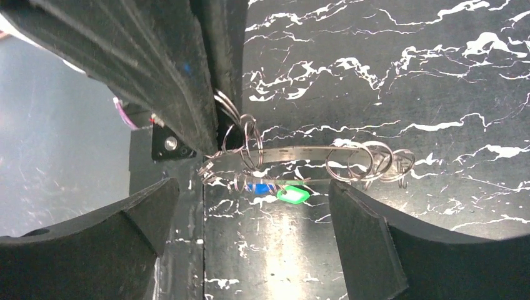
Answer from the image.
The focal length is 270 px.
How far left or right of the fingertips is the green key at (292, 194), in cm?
right 4.2 cm
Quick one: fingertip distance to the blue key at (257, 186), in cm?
19.4 cm
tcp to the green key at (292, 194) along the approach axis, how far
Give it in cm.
8.9 cm
